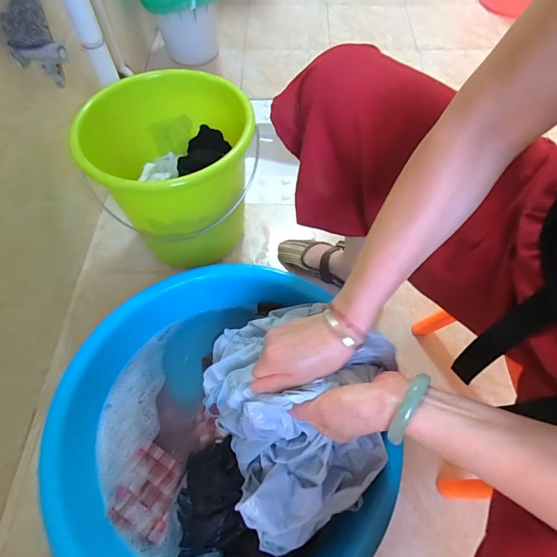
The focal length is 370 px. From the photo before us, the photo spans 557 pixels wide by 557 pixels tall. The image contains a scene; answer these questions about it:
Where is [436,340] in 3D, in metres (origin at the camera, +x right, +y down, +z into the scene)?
(0.319, 0.125, 0.739)

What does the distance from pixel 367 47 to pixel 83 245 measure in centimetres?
70.3

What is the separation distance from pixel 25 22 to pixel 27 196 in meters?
0.279

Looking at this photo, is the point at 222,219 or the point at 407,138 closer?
the point at 407,138

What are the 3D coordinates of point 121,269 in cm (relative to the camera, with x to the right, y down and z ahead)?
(-35.7, -1.9, 83.3)

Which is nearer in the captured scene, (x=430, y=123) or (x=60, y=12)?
(x=430, y=123)

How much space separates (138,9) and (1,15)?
0.581 m

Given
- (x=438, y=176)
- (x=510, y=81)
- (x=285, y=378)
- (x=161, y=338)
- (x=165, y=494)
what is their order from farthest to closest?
(x=161, y=338) → (x=165, y=494) → (x=285, y=378) → (x=438, y=176) → (x=510, y=81)

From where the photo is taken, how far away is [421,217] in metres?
0.315

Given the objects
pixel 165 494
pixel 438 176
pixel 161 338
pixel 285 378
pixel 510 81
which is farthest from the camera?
pixel 161 338

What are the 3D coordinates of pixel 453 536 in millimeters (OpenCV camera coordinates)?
(281, 414, 588)

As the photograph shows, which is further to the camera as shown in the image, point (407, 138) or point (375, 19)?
point (375, 19)

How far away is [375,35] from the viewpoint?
1305 millimetres

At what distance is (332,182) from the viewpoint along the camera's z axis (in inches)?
20.52

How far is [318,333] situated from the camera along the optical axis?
1.218ft

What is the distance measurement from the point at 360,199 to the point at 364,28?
110.9 centimetres

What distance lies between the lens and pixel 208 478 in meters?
0.531

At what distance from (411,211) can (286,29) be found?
129.6 cm

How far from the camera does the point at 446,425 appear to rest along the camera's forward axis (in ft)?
0.951

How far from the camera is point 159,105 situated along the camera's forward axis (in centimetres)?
73.0

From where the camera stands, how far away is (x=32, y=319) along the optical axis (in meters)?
0.683

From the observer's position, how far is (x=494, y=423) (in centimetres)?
28.5

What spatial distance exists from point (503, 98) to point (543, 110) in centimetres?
2.7
